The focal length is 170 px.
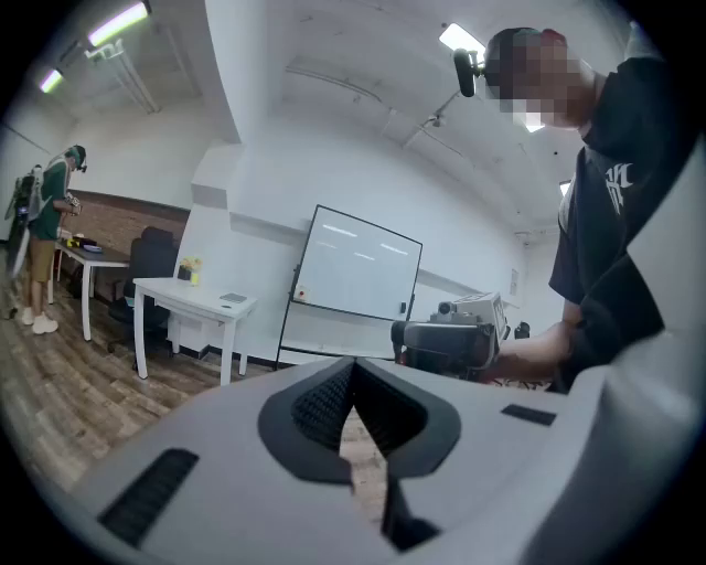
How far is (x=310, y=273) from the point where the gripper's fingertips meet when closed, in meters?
1.365

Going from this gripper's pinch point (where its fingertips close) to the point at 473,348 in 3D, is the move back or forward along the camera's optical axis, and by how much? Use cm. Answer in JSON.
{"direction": "forward", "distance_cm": 5.0}

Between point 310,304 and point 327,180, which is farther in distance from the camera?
point 327,180

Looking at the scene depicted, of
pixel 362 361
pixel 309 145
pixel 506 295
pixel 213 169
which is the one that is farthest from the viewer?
pixel 506 295

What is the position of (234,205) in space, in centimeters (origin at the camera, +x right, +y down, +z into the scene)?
(-113.5, -69.4, 132.4)

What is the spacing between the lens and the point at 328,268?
1.468 m

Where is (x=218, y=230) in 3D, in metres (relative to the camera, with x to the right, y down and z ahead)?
(-1.238, -0.444, 1.264)

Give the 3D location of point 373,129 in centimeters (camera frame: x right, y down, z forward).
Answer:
(28.1, -199.8, 178.3)

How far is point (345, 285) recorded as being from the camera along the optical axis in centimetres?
152.0

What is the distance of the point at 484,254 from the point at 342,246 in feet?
8.643

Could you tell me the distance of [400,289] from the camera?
1706mm

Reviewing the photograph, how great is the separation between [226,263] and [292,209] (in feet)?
2.857

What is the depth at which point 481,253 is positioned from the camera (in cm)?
244.8

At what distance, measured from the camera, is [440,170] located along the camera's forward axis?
2.146 m

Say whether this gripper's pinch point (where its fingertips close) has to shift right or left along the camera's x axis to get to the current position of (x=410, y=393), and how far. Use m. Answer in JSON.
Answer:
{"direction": "right", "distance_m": 0.017}

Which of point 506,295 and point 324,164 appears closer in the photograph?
point 324,164

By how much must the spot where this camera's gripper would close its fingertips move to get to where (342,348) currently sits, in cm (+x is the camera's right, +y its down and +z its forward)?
(-12.4, 76.1, 171.9)

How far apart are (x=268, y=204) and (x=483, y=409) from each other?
1.804 m

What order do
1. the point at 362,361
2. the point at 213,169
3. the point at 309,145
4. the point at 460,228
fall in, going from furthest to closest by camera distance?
1. the point at 460,228
2. the point at 309,145
3. the point at 213,169
4. the point at 362,361

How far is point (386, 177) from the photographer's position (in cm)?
184.3

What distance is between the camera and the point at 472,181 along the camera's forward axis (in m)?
2.170

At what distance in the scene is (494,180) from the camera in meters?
1.949

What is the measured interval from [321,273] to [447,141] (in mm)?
2301

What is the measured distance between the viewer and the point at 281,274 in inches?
64.04

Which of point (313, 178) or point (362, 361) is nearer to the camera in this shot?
point (362, 361)

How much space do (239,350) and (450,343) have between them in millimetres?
1939

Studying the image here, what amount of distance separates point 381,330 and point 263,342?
1.364 meters
